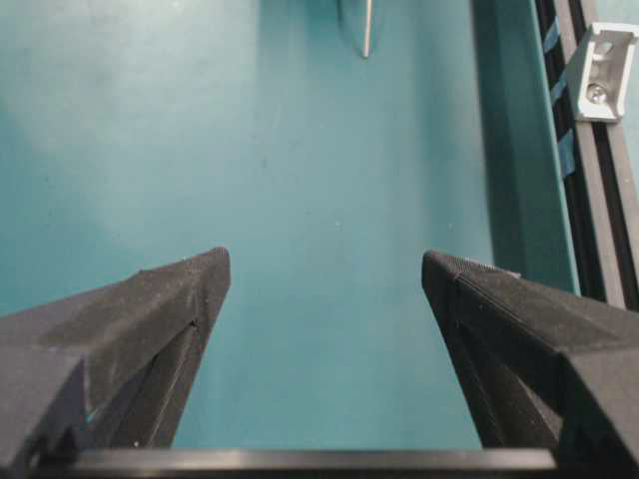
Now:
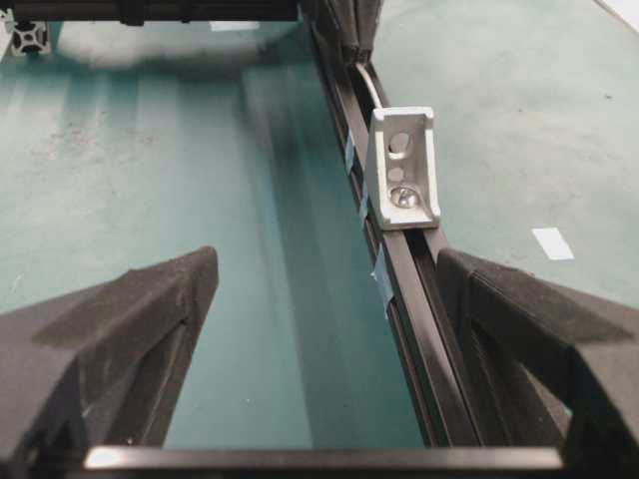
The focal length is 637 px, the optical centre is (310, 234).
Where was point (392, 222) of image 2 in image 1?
[585, 115]
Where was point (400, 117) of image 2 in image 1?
[612, 32]
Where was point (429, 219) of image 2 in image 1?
[614, 116]
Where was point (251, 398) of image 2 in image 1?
[455, 225]
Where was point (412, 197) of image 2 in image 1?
[603, 95]
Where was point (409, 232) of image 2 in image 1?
[596, 123]
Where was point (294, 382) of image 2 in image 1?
[485, 218]
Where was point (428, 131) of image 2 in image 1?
[631, 46]
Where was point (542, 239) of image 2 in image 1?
out of view
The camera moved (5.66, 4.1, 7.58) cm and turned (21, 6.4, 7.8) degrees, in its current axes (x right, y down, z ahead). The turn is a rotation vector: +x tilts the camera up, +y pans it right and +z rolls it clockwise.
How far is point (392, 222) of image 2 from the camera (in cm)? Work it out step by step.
Same point in image 1: (585, 115)
Lens distortion: small
With the camera's turn undone = (585, 115) rotated by (-21, -6.4, -7.8) degrees = (500, 321)
Shift in x = 500 - 392 = 108 px
Pixels from centre = 500 - 310 = 190 px
Depth = (focal length * move right - pixels from centre * move ahead) / shift = (637 * 5.66 - 190 * 7.58) / 108 = (3605.42 - 1440.2) / 108 = 2165.22 / 108 = 20.0 cm
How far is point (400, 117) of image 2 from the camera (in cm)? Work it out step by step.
Same point in image 1: (612, 32)
Lens distortion: small
With the camera's turn undone = (612, 32) rotated by (-21, -6.4, -7.8) degrees = (503, 244)
Shift in y = 244 - 117 = 127 px
Pixels from centre = 244 - 234 = 10 px
Depth = (focal length * move down - pixels from centre * move ahead) / shift = (637 * 4.1 - 10 * 7.58) / 127 = (2611.7 - 75.8) / 127 = 2535.9 / 127 = 20.0 cm
